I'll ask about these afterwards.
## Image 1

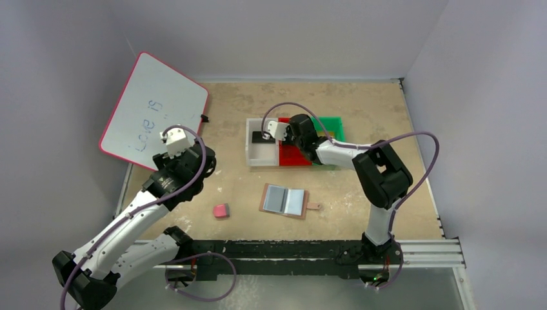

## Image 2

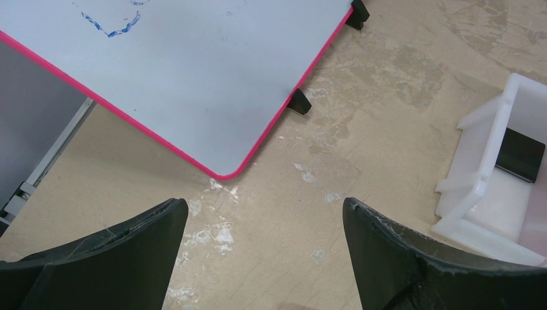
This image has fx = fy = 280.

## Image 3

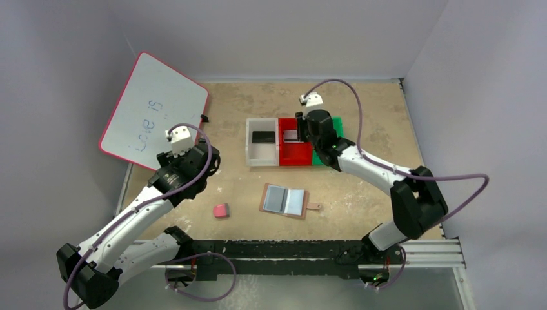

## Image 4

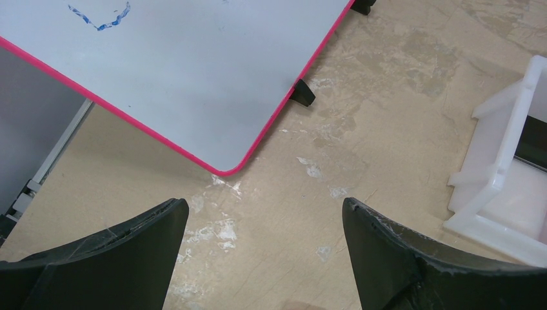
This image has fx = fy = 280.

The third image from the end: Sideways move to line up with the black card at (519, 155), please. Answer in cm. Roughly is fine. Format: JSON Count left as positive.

{"left_cm": -31}

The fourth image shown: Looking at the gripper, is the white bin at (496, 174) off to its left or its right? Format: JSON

{"result": "right"}

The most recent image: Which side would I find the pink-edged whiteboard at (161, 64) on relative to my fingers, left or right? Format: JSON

{"result": "left"}

